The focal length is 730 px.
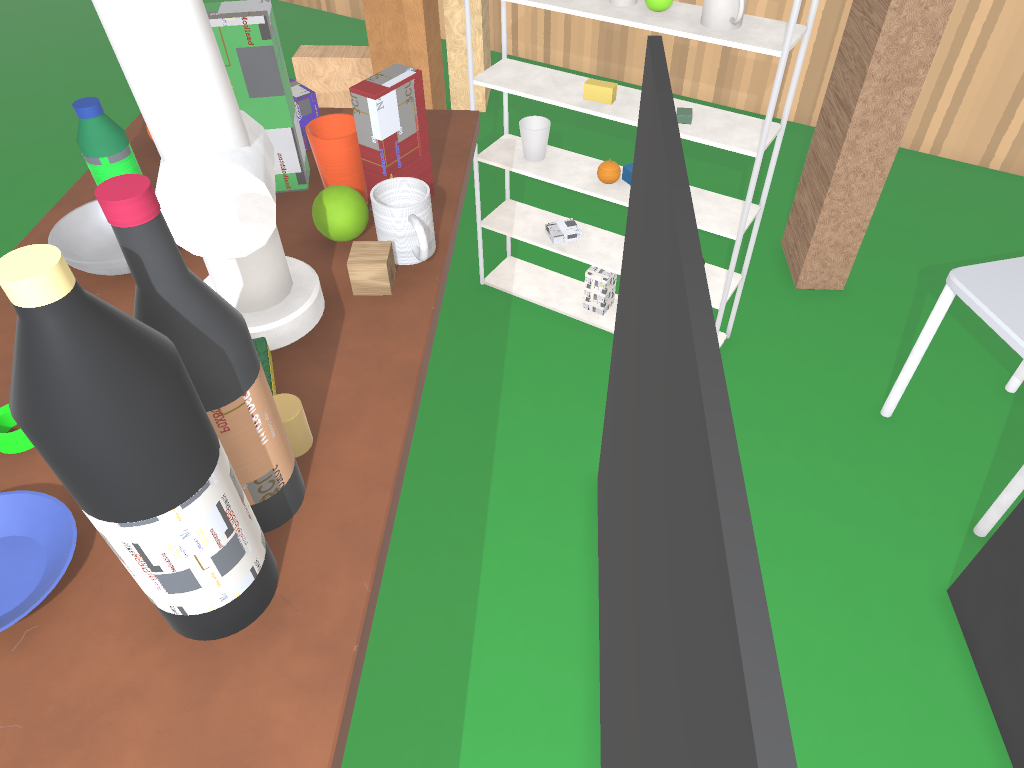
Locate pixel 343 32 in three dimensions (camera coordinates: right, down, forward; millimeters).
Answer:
(-900, -1877, 3903)

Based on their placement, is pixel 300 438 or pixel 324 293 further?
pixel 324 293

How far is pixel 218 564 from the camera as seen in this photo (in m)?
0.491

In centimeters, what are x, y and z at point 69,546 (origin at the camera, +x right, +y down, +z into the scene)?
(-34.8, 12.8, 57.5)

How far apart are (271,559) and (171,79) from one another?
38.7cm

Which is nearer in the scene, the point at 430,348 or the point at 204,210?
the point at 204,210

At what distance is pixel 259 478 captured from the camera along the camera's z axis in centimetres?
56.3

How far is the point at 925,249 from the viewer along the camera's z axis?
97.03 inches

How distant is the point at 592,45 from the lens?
3393 millimetres

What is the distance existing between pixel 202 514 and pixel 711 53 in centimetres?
323.2

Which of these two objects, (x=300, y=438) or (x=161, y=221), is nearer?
(x=161, y=221)

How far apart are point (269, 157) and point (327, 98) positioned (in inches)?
90.25

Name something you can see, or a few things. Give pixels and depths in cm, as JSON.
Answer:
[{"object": "mug", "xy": [404, 219], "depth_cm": 81.9}, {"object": "block", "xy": [371, 267], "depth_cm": 79.6}]

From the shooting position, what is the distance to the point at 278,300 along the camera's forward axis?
2.489 ft

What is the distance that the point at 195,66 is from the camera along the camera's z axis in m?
0.584

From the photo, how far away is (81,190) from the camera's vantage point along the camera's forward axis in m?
0.992

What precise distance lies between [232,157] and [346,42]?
3.602 metres

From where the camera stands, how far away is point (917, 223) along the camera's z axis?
2.573 m
